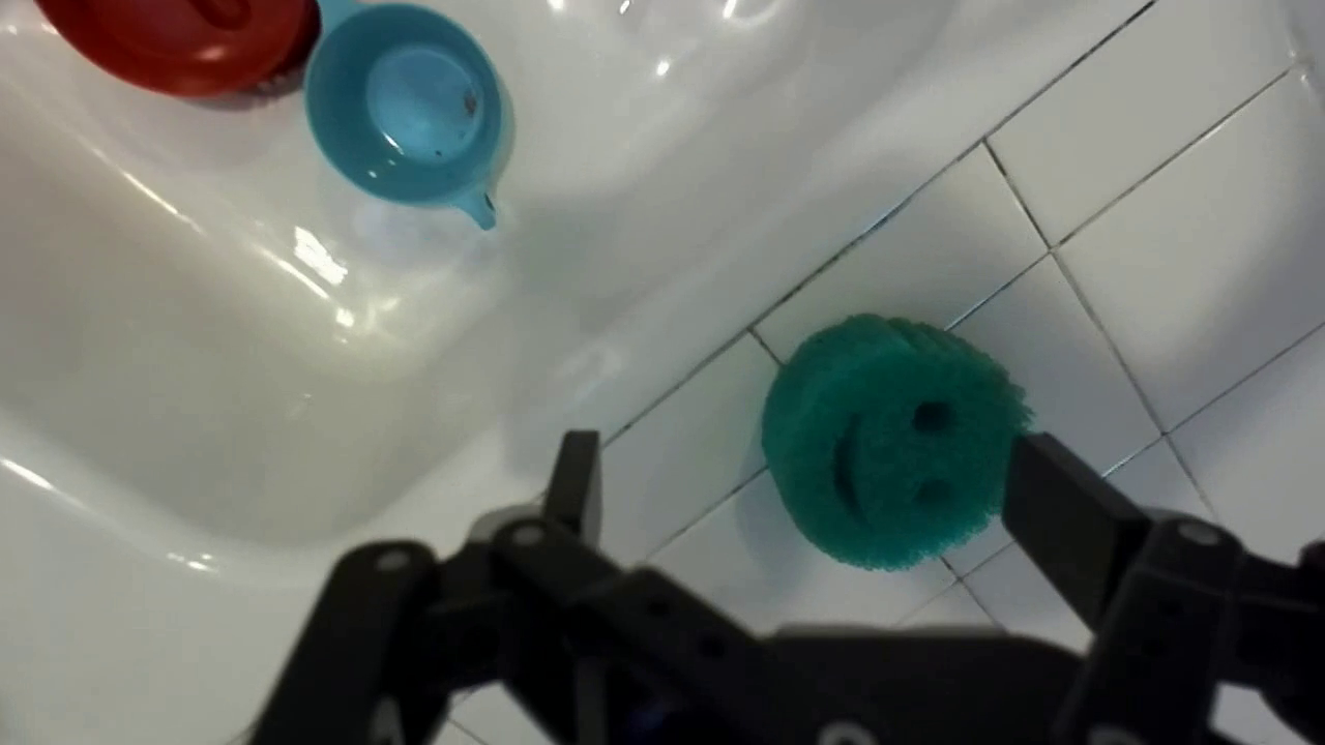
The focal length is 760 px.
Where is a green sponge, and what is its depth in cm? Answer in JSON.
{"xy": [894, 410], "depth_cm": 27.4}
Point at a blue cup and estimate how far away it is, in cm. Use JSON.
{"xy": [402, 94], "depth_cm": 42.9}
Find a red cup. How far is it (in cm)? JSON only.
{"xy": [186, 48], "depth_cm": 40.7}
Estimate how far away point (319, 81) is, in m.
0.382
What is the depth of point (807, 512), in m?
0.288
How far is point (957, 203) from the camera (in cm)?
29.2
